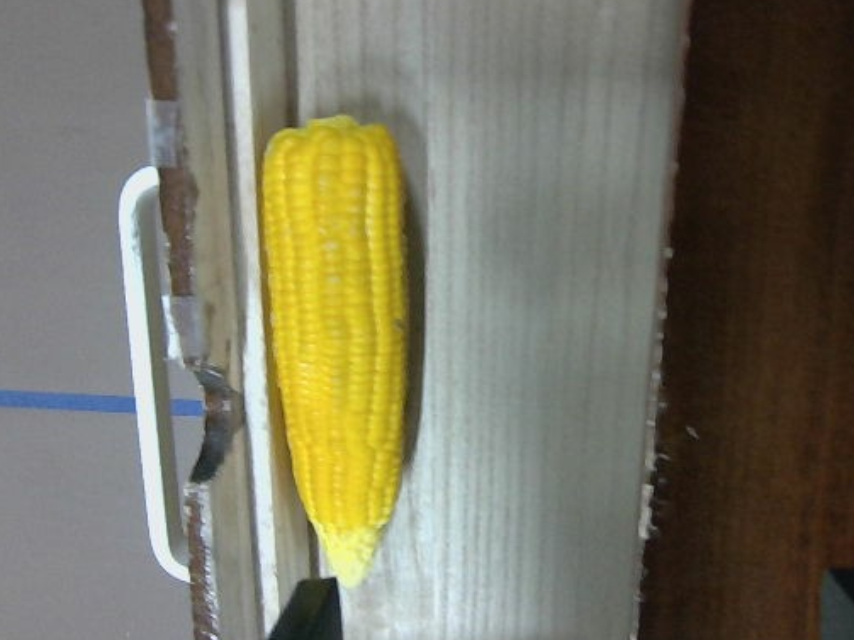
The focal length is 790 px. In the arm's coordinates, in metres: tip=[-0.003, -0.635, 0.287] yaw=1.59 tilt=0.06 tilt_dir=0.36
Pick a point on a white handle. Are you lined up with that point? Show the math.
White handle: at (138, 213)
Where the gripper would land: (539, 382)
Offset right in the image ≈ -0.145 m
Offset up in the image ≈ 0.073 m
Image right, in the arm's axes = (cos(yaw), sin(yaw)) = (cos(1.59), sin(1.59)) = (-0.019, 1.000)
Image up, in the arm's axes = (-sin(yaw), cos(yaw)) = (-1.000, -0.019)
Move = offset right · image right + offset up · image up = -0.145 · (-0.019, 1.000) + 0.073 · (-1.000, -0.019) = (-0.070, -0.146) m
New position = tip + move = (-0.003, -0.635) + (-0.070, -0.146) = (-0.073, -0.781) m
Length of the move = √((-0.070)² + (-0.146)²) = 0.162 m
Lined up (within 0.02 m)? 0.162 ≥ 0.02, so no
